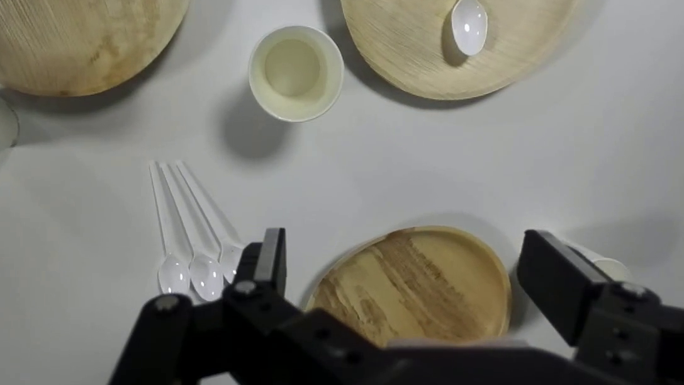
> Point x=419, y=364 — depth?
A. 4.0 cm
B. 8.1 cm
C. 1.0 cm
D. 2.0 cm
B.
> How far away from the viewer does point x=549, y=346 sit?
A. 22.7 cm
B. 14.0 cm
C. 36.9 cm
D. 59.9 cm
D.
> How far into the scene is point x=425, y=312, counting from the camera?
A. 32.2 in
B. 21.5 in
B.
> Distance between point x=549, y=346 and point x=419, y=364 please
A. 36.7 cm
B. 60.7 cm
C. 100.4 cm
B.
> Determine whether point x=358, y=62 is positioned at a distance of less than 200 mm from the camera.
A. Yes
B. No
B.
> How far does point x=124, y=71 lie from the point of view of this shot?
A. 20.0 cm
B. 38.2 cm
B.
